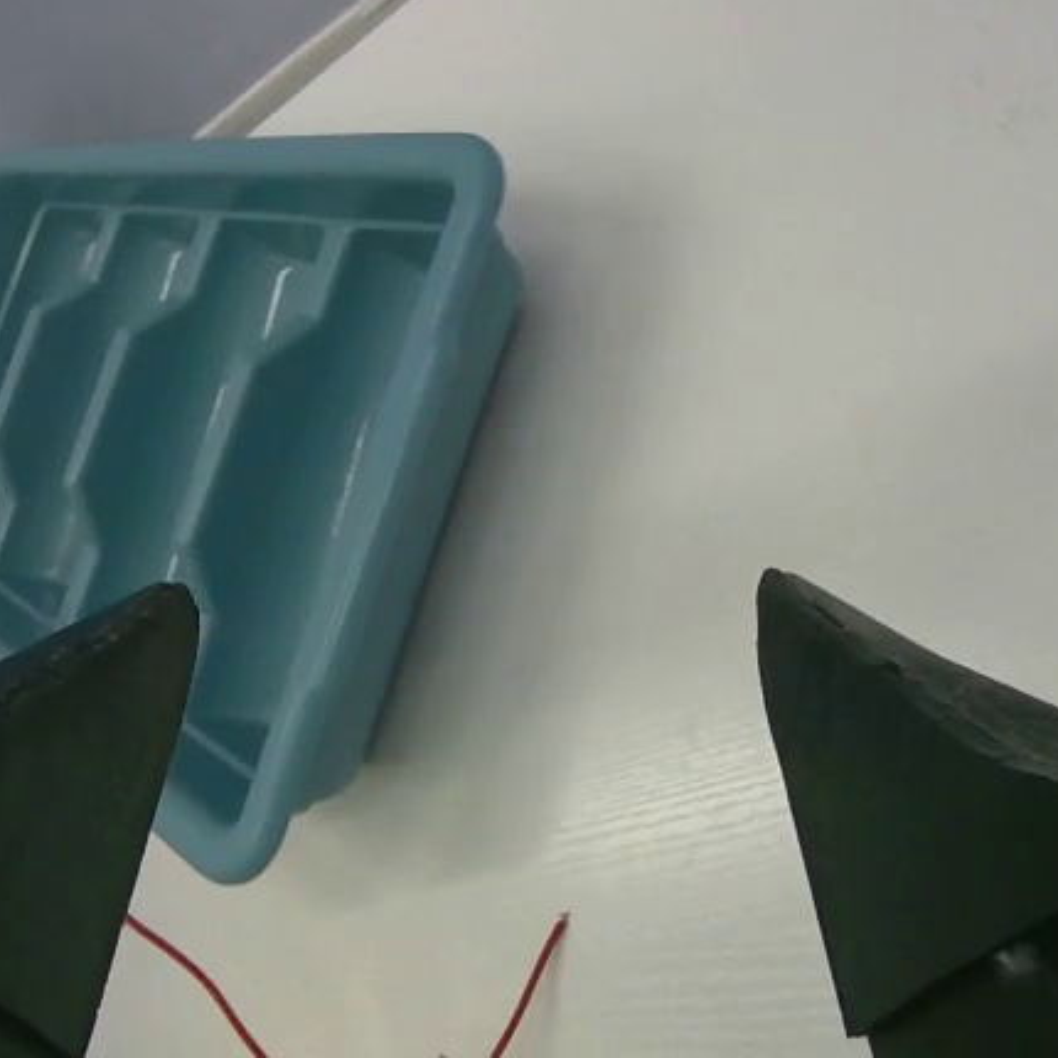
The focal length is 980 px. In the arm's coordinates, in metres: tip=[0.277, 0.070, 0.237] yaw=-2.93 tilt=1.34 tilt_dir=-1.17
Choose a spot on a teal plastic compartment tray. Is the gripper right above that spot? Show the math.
Teal plastic compartment tray: pixel (202, 362)
Spot straight below the gripper: (918, 743)
Offset right in the image ~ -0.340 m
Offset up in the image ~ 0.235 m
Image right, in the arm's axes = (cos(yaw), sin(yaw)) = (cos(-2.93), sin(-2.93)) = (-0.978, -0.210)
Image up, in the arm's axes = (-sin(yaw), cos(yaw)) = (0.210, -0.978)
Move = offset right * image right + offset up * image up = -0.340 * (-0.978, -0.210) + 0.235 * (0.210, -0.978) = (0.382, -0.158) m
Target = tip + move = (0.277, 0.070) + (0.382, -0.158) = (0.659, -0.088) m
Length of the move = sqrt(0.382**2 + (-0.158)**2) = 0.413 m
Lined up (within 0.02 m)? 0.413 >= 0.02, so no
